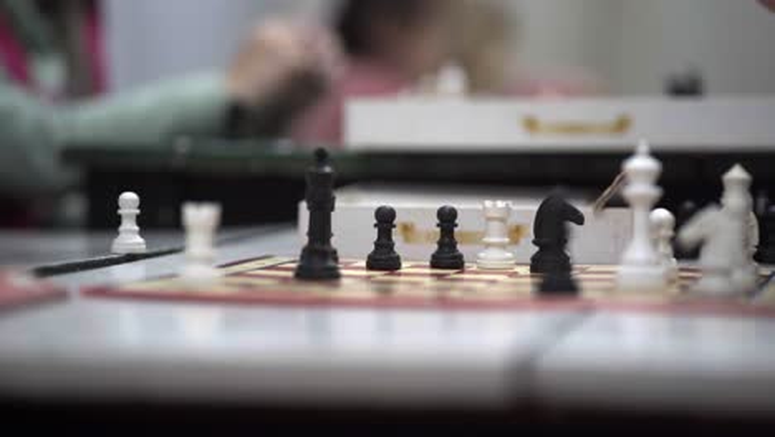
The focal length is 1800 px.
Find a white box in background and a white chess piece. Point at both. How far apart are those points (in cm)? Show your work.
White box in background: pixel (471, 222), depth: about 138.4 cm
White chess piece: pixel (641, 245), depth: about 116.7 cm
Gap in the image plane: about 10.2 cm
Depth gap = 138.4 - 116.7 = 21.7 cm
Straight-line distance = sqrt(gap in the image plane^2 + depth gap^2) = sqrt(10.2^2 + 21.7^2) = 24.0 cm
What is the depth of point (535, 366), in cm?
93.6
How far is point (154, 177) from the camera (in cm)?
191.2
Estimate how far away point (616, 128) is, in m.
1.734
